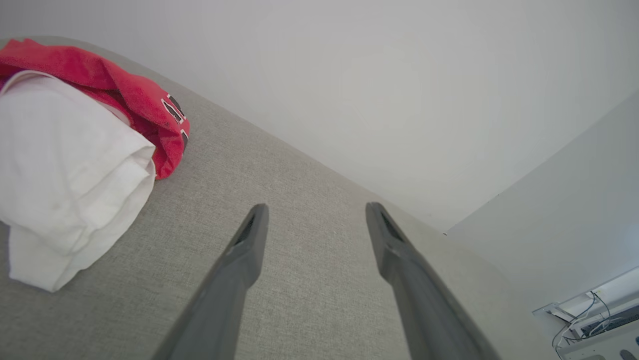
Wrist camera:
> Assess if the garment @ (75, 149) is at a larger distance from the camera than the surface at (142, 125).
no
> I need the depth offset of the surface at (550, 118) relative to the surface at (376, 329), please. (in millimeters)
326
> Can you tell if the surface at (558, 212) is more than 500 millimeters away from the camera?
yes
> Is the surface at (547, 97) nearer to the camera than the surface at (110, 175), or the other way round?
surface at (110, 175)
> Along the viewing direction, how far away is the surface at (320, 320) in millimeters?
223
